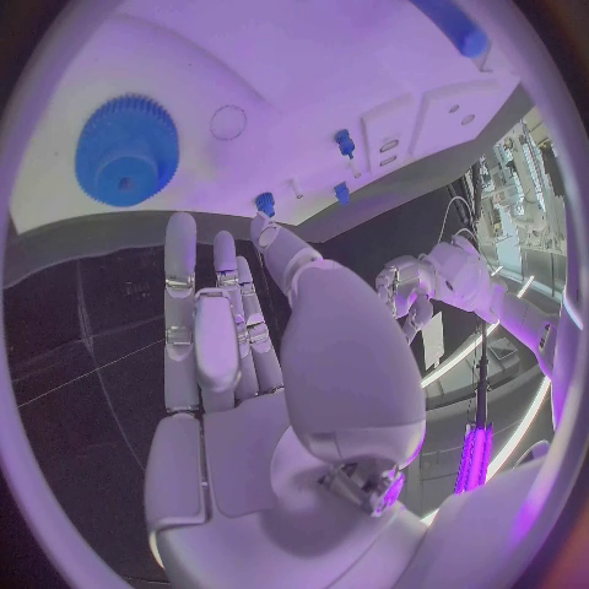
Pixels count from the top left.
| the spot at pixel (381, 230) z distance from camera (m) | 0.63 |
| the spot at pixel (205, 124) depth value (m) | 0.07 |
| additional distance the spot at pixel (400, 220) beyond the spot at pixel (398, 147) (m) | 0.43 |
